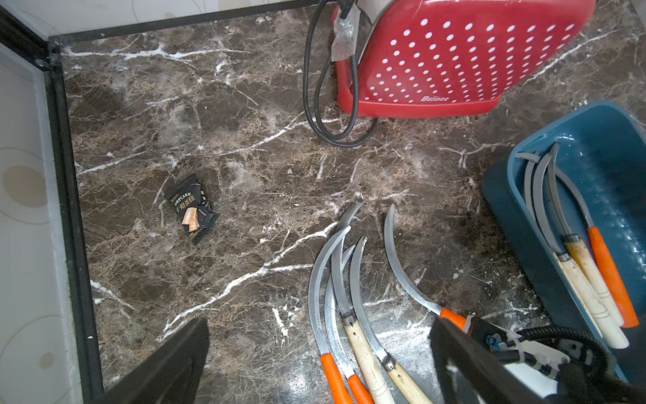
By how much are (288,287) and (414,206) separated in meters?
0.227

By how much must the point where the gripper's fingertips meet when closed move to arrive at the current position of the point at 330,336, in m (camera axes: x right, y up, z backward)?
(0.014, -0.127, -0.222)

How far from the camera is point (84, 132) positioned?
1.086ft

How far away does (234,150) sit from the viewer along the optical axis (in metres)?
0.349

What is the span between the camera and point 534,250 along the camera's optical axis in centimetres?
31.4

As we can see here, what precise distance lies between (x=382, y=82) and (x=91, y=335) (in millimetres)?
502

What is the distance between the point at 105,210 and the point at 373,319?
407 millimetres

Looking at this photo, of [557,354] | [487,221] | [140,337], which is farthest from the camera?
[487,221]

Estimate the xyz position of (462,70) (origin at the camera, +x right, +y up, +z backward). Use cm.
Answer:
(17.8, 15.4, -28.4)

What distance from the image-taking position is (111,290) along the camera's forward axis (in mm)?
301

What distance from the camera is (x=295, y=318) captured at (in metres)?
0.319

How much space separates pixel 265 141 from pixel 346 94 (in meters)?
0.142

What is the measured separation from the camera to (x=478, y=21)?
0.737ft

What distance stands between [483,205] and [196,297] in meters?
0.462

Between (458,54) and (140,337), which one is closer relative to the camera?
(458,54)

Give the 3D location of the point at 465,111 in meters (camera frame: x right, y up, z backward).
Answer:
(0.242, 0.141, -0.378)

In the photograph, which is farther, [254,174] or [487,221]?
[487,221]

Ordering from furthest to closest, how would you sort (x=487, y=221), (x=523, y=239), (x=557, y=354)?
(x=487, y=221) → (x=523, y=239) → (x=557, y=354)

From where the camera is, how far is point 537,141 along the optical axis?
14.38 inches

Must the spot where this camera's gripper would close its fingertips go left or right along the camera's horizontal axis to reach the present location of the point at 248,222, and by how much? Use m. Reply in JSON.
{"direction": "left", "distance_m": 0.106}

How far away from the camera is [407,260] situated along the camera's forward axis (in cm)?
34.9

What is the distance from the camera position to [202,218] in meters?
0.308

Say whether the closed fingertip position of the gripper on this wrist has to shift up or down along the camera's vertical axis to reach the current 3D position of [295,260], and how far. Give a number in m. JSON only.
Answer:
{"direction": "down", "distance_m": 0.030}

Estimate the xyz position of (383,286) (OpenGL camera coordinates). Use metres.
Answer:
(0.094, -0.119, -0.339)

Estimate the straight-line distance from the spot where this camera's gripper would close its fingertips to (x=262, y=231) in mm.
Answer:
253

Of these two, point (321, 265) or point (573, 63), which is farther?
point (573, 63)

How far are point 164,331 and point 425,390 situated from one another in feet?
1.209
